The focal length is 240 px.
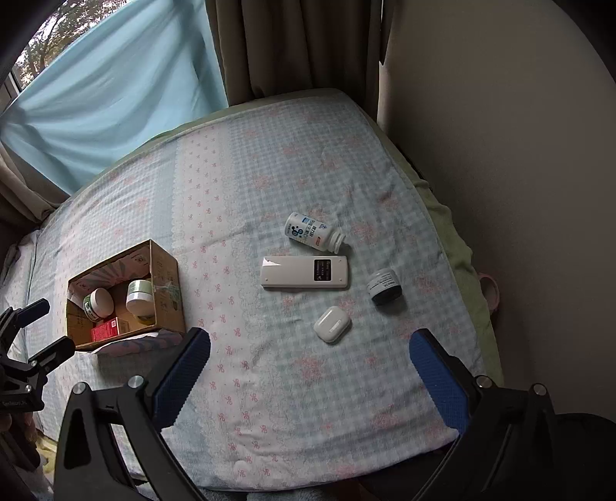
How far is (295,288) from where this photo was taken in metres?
0.420

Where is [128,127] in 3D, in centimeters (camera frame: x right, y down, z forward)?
(-80.7, -61.1, 69.6)

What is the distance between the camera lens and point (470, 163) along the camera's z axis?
0.464 meters

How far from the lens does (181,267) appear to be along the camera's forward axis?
45.2cm

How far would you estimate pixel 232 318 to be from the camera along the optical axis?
1.336 ft

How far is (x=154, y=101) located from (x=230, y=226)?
0.798m

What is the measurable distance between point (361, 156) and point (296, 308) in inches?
15.26

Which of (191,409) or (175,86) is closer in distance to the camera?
(191,409)

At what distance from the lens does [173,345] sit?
38.2cm

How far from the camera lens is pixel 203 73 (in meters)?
0.656

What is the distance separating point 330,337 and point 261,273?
0.165m

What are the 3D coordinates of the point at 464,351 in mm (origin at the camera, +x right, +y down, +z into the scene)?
(277, 155, 332)

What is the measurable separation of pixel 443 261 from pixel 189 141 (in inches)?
29.90

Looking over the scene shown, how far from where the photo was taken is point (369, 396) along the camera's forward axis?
1.082 ft

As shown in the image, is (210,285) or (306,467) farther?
(210,285)

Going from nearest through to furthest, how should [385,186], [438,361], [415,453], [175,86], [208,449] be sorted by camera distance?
[438,361], [415,453], [208,449], [385,186], [175,86]

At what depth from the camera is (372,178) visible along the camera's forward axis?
1.610 ft
